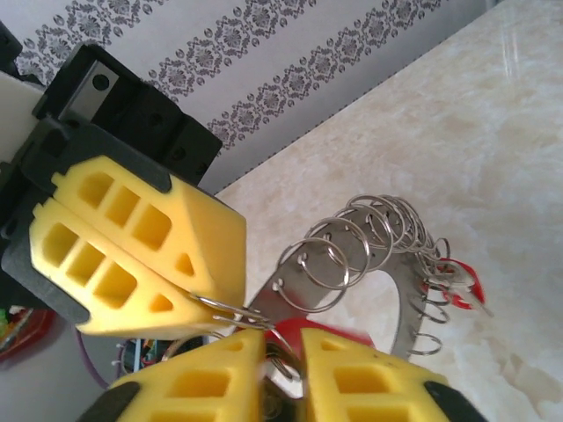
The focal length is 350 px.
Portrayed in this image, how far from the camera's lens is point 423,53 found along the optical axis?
700 millimetres

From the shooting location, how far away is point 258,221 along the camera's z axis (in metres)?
0.561

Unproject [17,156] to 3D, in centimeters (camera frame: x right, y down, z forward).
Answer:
(-9.0, -2.0, 11.7)

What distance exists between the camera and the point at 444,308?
326 millimetres

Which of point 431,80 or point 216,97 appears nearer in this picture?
point 431,80

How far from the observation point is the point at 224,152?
0.712 m

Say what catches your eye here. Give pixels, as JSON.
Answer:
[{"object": "keyring", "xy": [400, 290]}]

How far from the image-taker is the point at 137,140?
0.141 meters

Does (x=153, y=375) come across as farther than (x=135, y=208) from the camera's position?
No

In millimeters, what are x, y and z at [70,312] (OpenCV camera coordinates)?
(-59, 27, 96)

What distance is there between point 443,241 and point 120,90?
341 millimetres

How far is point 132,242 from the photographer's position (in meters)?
0.095

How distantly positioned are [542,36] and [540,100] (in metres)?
0.154

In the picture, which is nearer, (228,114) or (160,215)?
(160,215)

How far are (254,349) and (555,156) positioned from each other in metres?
0.428

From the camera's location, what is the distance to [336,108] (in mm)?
721

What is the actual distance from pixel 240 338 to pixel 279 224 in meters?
0.448

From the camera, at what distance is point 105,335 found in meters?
0.097
